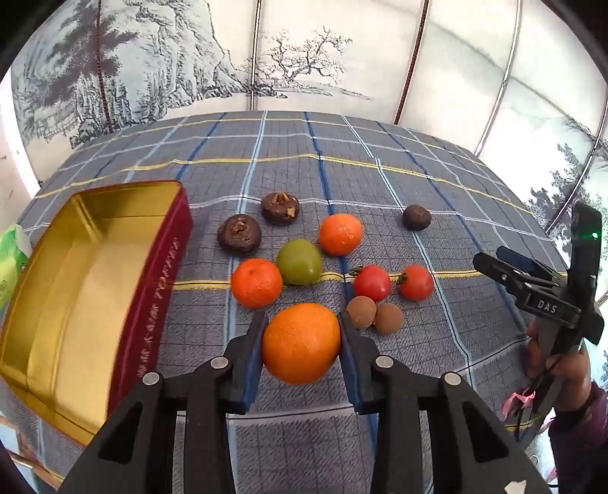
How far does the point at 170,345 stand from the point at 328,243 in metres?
0.158

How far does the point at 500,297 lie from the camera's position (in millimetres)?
213

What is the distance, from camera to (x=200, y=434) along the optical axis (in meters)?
0.044

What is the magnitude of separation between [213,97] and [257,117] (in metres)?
0.243

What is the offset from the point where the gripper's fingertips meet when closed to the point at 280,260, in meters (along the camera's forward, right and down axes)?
(0.052, -0.017, -0.033)

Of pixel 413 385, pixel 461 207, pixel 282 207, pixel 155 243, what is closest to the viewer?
pixel 413 385

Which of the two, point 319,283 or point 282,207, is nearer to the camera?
point 319,283

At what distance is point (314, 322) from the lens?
9.8cm

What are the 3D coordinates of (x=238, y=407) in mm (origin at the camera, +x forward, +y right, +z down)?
(64, -21, 49)

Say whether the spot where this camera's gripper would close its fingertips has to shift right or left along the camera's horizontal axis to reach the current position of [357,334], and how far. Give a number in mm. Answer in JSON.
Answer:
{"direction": "right", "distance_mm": 24}

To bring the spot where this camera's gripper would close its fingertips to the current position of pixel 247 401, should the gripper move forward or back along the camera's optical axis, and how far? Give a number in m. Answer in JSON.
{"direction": "back", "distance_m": 0.064}

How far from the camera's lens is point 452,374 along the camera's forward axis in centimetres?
6.4

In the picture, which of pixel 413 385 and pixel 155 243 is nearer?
pixel 413 385

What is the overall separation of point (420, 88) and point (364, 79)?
21.6cm

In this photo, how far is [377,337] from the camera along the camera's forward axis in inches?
6.89

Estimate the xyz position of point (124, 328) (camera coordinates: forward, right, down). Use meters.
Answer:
(0.105, -0.105, 0.041)

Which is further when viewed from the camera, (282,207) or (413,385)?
(282,207)

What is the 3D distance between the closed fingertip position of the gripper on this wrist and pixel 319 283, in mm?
73

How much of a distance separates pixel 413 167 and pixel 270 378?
43.2 centimetres

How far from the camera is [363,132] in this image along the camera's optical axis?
485 millimetres

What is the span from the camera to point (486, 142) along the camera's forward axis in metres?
0.723

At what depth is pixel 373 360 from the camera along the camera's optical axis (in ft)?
0.260

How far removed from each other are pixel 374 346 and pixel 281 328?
0.040 m

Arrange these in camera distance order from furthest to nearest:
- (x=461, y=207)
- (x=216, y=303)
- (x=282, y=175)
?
(x=461, y=207) > (x=282, y=175) > (x=216, y=303)

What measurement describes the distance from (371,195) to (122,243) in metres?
0.319

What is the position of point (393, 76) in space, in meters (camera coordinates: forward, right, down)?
(0.550, 0.297, -0.593)

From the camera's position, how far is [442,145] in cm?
56.8
